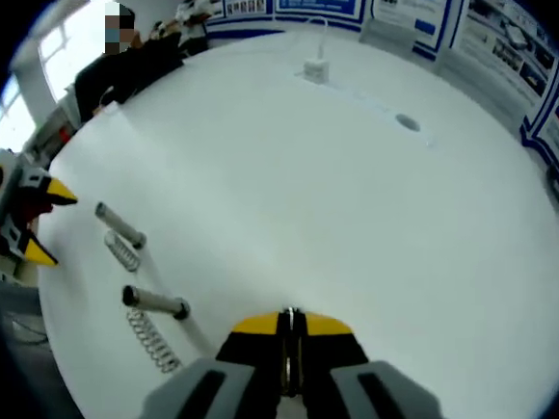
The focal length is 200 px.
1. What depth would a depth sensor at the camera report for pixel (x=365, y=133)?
8.4 inches
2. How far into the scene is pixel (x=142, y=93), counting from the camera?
14.3 inches
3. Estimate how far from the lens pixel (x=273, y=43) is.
19.6 inches
